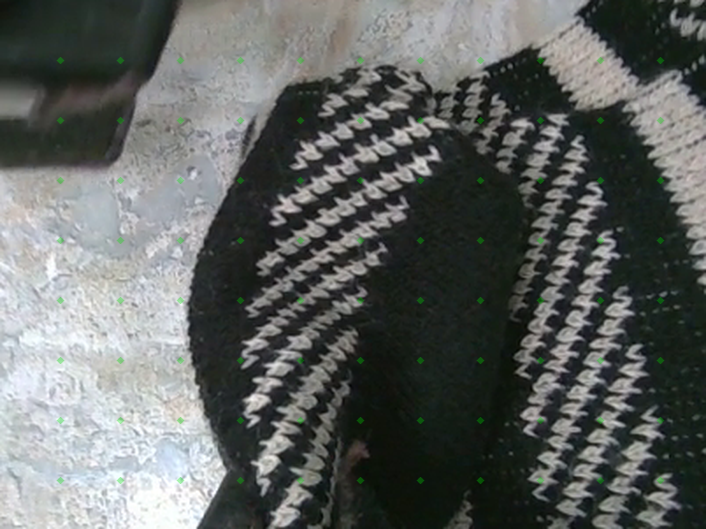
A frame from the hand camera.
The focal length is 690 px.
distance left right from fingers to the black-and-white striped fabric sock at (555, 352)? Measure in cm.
The lateral move that lines the hand up with the black-and-white striped fabric sock at (555, 352) is 3.4 cm right.

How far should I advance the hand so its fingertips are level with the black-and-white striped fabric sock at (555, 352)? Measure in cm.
Measured along the approach axis, the fingertips are short of the black-and-white striped fabric sock at (555, 352) by 0.6 cm.

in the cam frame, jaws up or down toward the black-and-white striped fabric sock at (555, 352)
In this camera frame, the fingers aim at the black-and-white striped fabric sock at (555, 352) once they move up.

